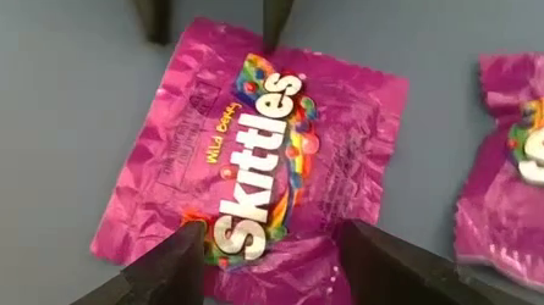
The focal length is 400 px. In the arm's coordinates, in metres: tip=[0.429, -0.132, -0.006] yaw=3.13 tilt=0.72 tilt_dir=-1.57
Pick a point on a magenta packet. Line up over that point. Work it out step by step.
Magenta packet: at (259, 156)
Where the gripper would land: (273, 245)
Offset right in the image ≈ -0.003 m
Offset up in the image ≈ 0.024 m
Image right, in the arm's axes = (cos(yaw), sin(yaw)) = (cos(3.13), sin(3.13)) = (-1.000, 0.012)
Image up, in the arm's axes = (-sin(yaw), cos(yaw)) = (-0.012, -1.000)
Move = offset right × image right + offset up × image up = -0.003 × (-1.000, 0.012) + 0.024 × (-0.012, -1.000) = (0.003, -0.024) m
Target = tip + move = (0.429, -0.132) + (0.003, -0.024) = (0.432, -0.156) m
Length of the move = √(0.003² + (-0.024)²) = 0.024 m
Lined up before the move (within 0.02 m)? 0.024 ≥ 0.02, so no
